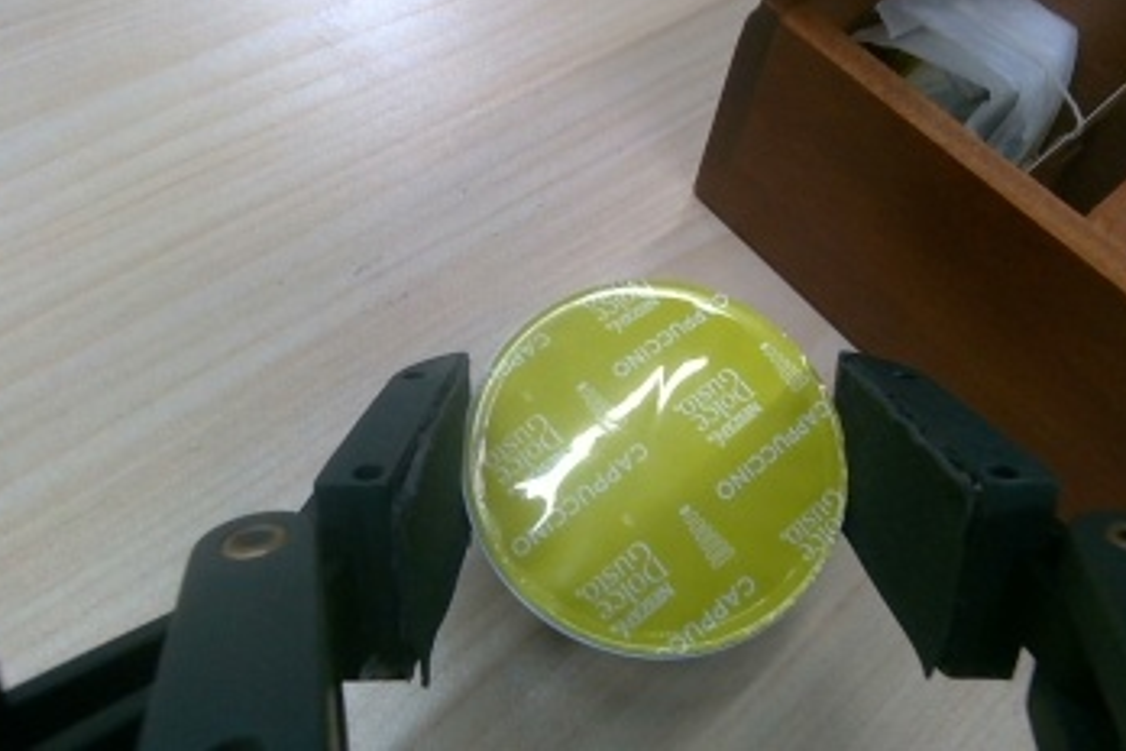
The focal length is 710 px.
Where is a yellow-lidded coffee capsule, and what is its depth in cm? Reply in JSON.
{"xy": [658, 470], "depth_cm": 8.1}
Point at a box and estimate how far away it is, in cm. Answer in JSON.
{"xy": [959, 257], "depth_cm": 11.8}
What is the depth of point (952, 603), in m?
0.065
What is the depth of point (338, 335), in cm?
14.3
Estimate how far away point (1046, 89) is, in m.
0.122
